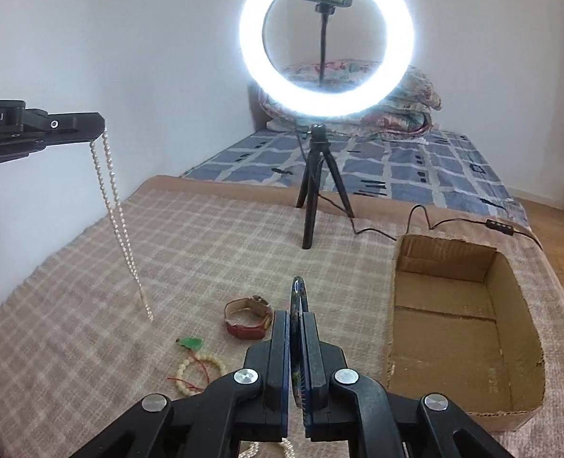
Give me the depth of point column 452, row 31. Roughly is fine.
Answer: About 1.09 m.
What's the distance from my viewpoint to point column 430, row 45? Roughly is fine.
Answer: About 1.19 m.
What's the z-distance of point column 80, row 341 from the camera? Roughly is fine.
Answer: About 0.32 m.
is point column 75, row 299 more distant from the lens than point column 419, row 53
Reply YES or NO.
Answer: NO.
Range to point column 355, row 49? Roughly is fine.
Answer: About 1.36 m.
